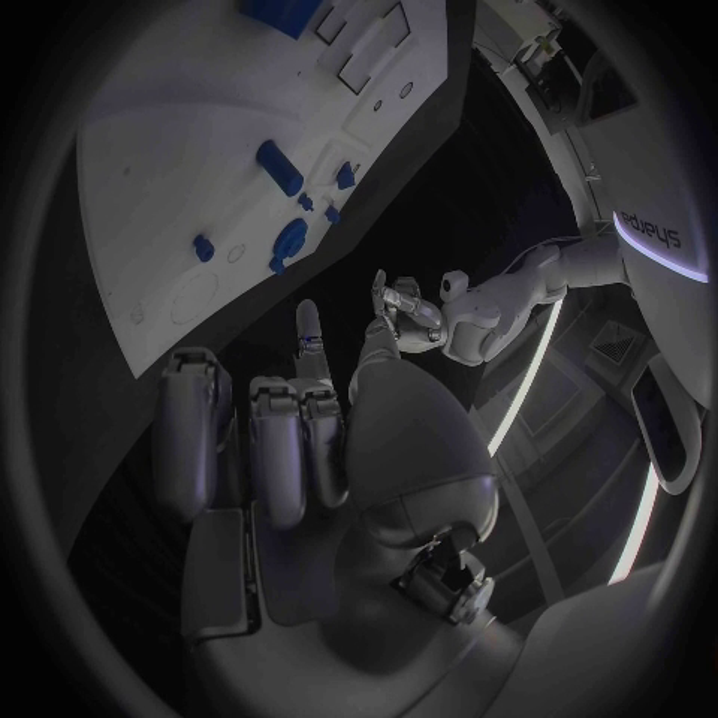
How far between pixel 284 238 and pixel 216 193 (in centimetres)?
15.4

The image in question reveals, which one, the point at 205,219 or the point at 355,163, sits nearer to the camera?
the point at 205,219

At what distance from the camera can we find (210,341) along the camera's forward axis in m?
0.288

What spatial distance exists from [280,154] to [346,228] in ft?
1.422

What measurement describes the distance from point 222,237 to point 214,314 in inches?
5.71

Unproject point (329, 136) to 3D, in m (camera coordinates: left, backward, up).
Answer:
(0.026, -0.163, 0.190)

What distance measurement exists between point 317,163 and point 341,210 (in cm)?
20.3

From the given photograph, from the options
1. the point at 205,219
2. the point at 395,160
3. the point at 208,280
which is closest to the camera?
the point at 205,219

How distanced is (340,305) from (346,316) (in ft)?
0.161

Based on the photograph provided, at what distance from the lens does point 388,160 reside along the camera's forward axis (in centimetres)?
33.7

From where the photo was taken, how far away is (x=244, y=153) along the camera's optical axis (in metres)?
0.094

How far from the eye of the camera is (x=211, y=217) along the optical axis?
111mm

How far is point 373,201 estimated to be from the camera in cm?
49.4

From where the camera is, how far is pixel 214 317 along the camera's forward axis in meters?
0.254

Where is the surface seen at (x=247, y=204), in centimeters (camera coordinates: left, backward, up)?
(9.1, -13.9, 10.7)

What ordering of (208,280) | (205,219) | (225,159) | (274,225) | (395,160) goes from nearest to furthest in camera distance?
1. (225,159)
2. (205,219)
3. (208,280)
4. (274,225)
5. (395,160)

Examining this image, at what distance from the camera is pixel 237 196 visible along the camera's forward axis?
0.392 feet

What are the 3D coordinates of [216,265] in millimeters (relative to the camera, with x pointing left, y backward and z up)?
(145, -174, 79)

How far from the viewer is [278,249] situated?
25.4 centimetres

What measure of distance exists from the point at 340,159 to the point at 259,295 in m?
0.244

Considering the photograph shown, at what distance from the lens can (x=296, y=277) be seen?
47.5 centimetres

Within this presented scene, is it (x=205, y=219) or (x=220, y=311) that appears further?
(x=220, y=311)

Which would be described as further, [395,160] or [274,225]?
[395,160]
